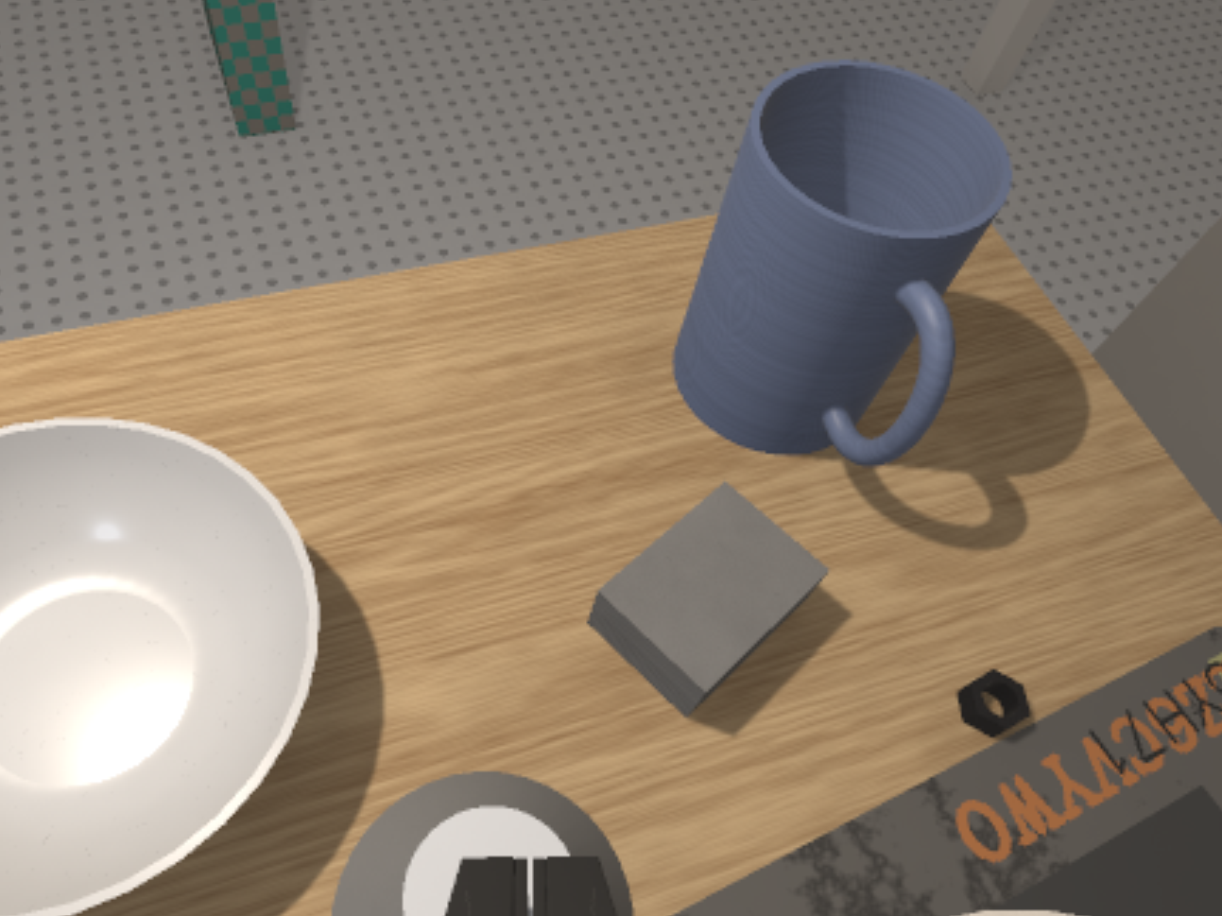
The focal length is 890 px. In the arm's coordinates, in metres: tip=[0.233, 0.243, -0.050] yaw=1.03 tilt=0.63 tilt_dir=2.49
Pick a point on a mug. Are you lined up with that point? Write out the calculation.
Mug: at (829, 279)
Spot straight below the gripper: (525, 899)
Offset right in the picture ≈ 0.100 m
Offset up in the picture ≈ 0.191 m
Picture right, in the arm's axes = (cos(yaw), sin(yaw)) = (cos(1.03), sin(1.03)) = (0.515, 0.857)
Picture up, in the arm's axes = (-sin(yaw), cos(yaw)) = (-0.857, 0.515)
Move = offset right × picture right + offset up × picture up = 0.100 × (0.515, 0.857) + 0.191 × (-0.857, 0.515) = (-0.112, 0.184) m
Target = tip + move = (0.233, 0.243) + (-0.112, 0.184) = (0.121, 0.427) m
Distance to move = √((-0.112)² + 0.184²) = 0.215 m
Lined up (within 0.02 m)? 0.215 ≥ 0.02, so no
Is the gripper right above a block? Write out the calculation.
Block: at (704, 596)
Spot straight below the gripper: (525, 899)
Offset right in the picture ≈ 0.069 m
Offset up in the picture ≈ 0.109 m
Picture right, in the arm's axes = (cos(yaw), sin(yaw)) = (cos(1.03), sin(1.03)) = (0.515, 0.857)
Picture up, in the arm's axes = (-sin(yaw), cos(yaw)) = (-0.857, 0.515)
Move = offset right × picture right + offset up × picture up = 0.069 × (0.515, 0.857) + 0.109 × (-0.857, 0.515) = (-0.058, 0.115) m
Target = tip + move = (0.233, 0.243) + (-0.058, 0.115) = (0.175, 0.358) m
Distance to move = √((-0.058)² + 0.115²) = 0.129 m
Lined up (within 0.02 m)? 0.129 ≥ 0.02, so no
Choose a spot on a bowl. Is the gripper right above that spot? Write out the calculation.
Bowl: at (21, 676)
Spot straight below the gripper: (525, 899)
Offset right in the picture ≈ -0.154 m
Offset up in the picture ≈ 0.085 m
Picture right, in the arm's axes = (cos(yaw), sin(yaw)) = (cos(1.03), sin(1.03)) = (0.515, 0.857)
Picture up, in the arm's axes = (-sin(yaw), cos(yaw)) = (-0.857, 0.515)
Move = offset right × picture right + offset up × picture up = -0.154 × (0.515, 0.857) + 0.085 × (-0.857, 0.515) = (-0.152, -0.088) m
Target = tip + move = (0.233, 0.243) + (-0.152, -0.088) = (0.081, 0.155) m
Distance to move = √((-0.152)² + (-0.088)²) = 0.176 m
Lined up (within 0.02 m)? 0.176 ≥ 0.02, so no
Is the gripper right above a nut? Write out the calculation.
Nut: at (1002, 693)
Spot straight below the gripper: (525, 899)
Offset right in the picture ≈ 0.180 m
Offset up in the picture ≈ 0.086 m
Picture right, in the arm's axes = (cos(yaw), sin(yaw)) = (cos(1.03), sin(1.03)) = (0.515, 0.857)
Picture up, in the arm's axes = (-sin(yaw), cos(yaw)) = (-0.857, 0.515)
Move = offset right × picture right + offset up × picture up = 0.180 × (0.515, 0.857) + 0.086 × (-0.857, 0.515) = (0.019, 0.199) m
Target = tip + move = (0.233, 0.243) + (0.019, 0.199) = (0.252, 0.442) m
Distance to move = √(0.019² + 0.199²) = 0.200 m
Lined up (within 0.02 m)? 0.200 ≥ 0.02, so no
